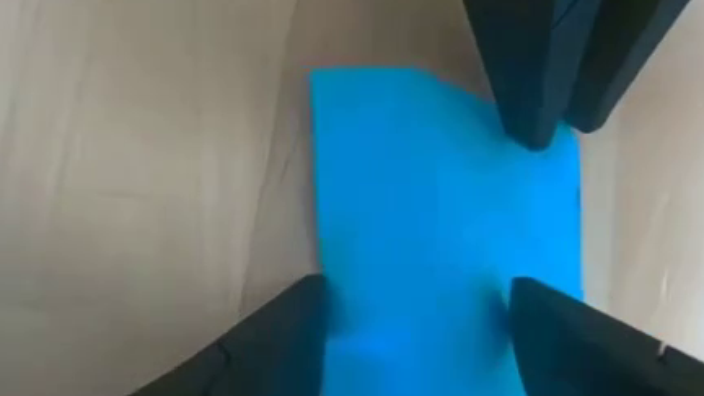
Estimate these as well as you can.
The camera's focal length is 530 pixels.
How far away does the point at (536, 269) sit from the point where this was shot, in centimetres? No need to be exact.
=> around 12 cm
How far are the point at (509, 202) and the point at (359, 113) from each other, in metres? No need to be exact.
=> around 0.04 m
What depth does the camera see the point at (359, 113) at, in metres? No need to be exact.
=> around 0.11 m
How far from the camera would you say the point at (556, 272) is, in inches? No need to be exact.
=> around 5 in
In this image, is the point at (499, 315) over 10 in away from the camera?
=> no
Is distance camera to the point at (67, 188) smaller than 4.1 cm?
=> no
